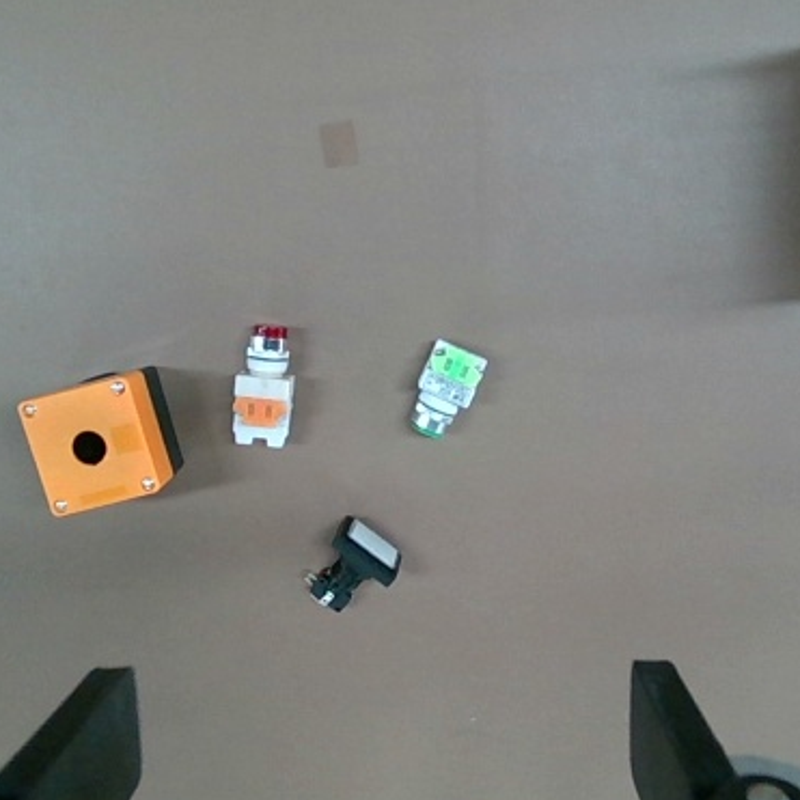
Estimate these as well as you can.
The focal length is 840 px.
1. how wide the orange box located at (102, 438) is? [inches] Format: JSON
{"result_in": 3.4}
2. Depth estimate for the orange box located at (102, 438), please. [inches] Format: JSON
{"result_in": 20.7}
